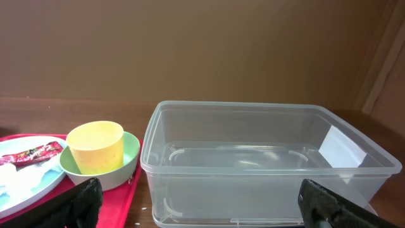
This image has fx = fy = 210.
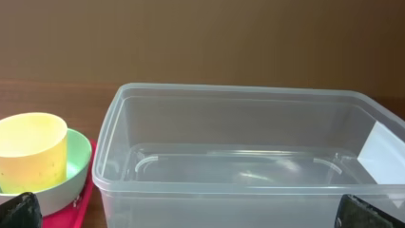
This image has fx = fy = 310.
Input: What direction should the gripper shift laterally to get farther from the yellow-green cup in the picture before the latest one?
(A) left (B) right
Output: B
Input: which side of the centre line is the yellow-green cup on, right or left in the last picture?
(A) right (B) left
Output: B
